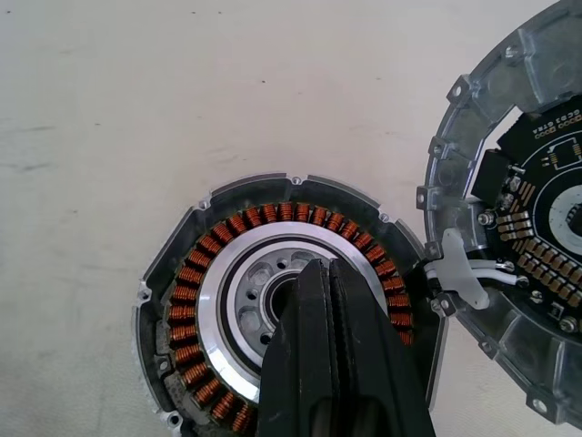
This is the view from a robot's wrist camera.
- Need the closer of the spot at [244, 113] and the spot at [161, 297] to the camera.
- the spot at [161, 297]
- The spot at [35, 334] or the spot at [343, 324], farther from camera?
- the spot at [35, 334]
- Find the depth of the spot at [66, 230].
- about 13.7 centimetres
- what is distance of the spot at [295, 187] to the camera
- about 12.9 centimetres
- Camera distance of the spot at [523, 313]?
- about 8.9 centimetres
